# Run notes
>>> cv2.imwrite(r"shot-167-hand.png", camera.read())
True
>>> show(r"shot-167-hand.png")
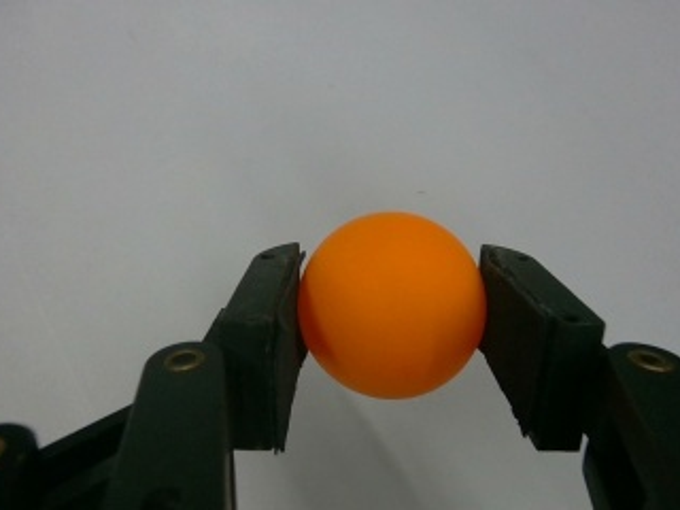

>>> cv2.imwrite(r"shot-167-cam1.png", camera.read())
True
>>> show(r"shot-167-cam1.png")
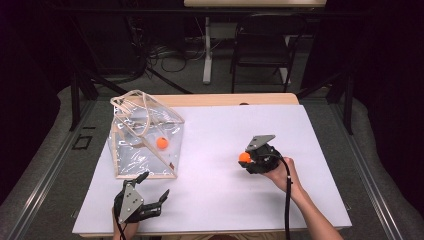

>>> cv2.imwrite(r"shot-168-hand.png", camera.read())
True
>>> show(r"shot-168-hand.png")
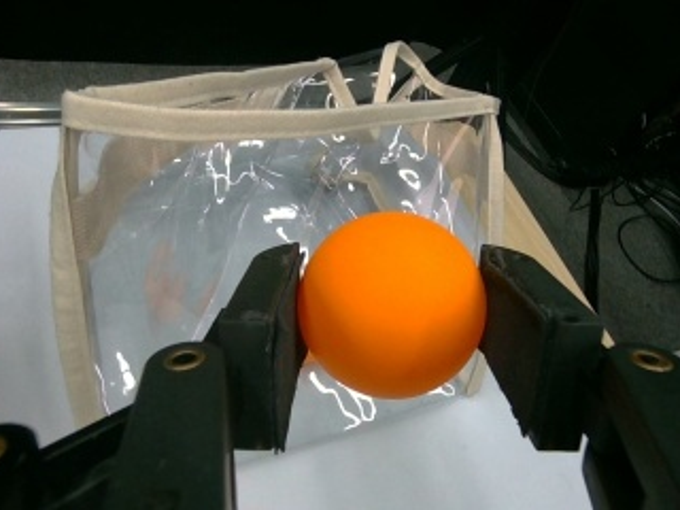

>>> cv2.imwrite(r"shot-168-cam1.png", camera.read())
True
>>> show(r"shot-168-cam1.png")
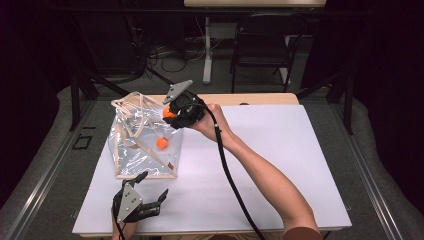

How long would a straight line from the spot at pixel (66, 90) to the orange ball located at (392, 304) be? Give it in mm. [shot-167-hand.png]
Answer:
183 mm
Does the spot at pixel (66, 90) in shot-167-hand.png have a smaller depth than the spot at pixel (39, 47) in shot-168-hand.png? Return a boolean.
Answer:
true
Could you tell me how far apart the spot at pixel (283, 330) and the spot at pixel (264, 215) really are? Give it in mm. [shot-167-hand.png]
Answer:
113 mm
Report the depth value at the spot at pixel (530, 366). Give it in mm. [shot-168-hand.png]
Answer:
74 mm
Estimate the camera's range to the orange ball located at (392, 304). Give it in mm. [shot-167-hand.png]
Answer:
74 mm
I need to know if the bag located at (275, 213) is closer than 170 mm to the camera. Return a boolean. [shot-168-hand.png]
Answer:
false
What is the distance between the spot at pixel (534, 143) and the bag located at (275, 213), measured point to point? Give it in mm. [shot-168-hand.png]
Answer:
1455 mm
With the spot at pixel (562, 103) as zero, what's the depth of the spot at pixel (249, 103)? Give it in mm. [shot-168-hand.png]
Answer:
-1246 mm
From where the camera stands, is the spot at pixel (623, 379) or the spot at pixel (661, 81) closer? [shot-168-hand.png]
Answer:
the spot at pixel (623, 379)
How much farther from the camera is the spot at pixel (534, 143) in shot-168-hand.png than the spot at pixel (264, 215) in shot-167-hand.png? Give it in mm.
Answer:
1410 mm
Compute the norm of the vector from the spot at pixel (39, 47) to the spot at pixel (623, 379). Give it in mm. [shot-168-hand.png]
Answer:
1469 mm
